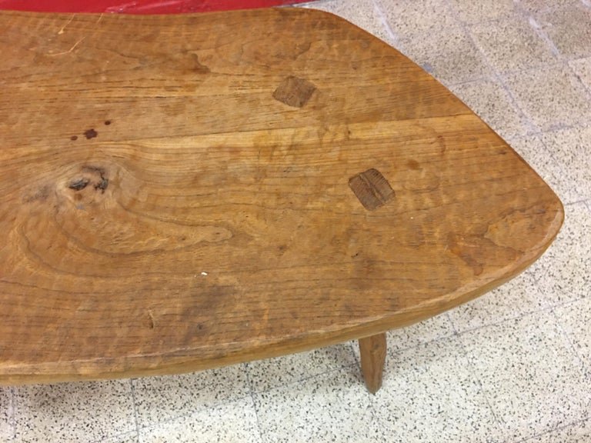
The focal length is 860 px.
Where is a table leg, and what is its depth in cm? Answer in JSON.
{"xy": [372, 361], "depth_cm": 119.3}
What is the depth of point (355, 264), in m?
0.967
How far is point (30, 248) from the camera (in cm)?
98.8
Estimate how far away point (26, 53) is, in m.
1.145
